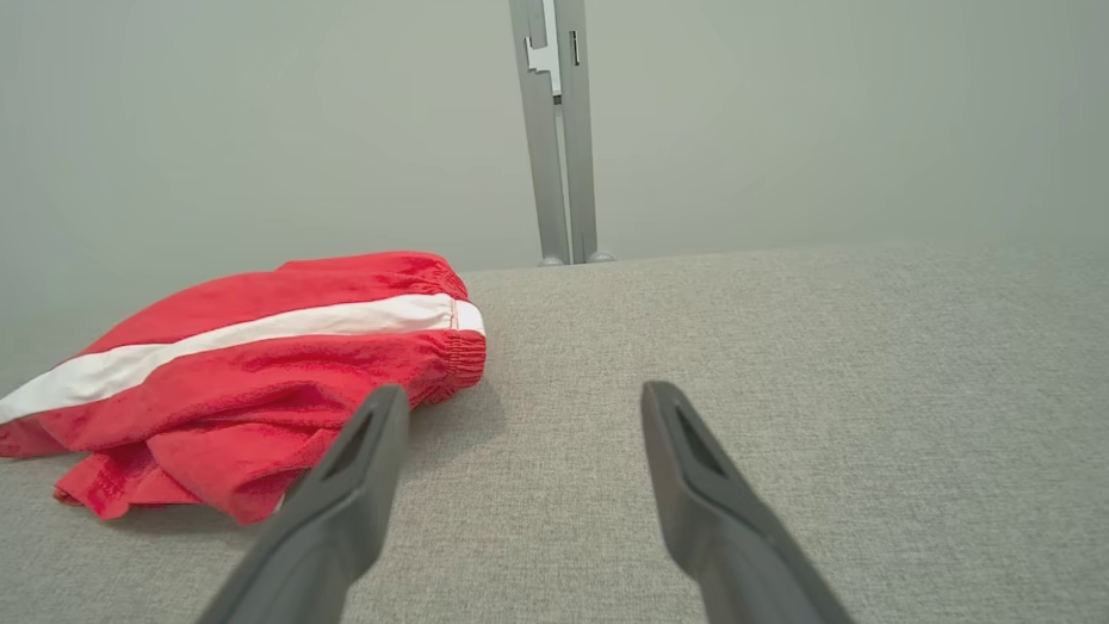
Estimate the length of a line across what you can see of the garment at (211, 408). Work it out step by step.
Real span: about 23.0 cm
Edge pixels: (66, 500), (444, 261)
Span in pixels = sqrt((444 - 66)^2 + (500 - 261)^2) = 447 px
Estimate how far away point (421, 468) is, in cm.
28.5
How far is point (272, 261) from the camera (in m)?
0.839
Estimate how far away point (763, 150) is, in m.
0.684
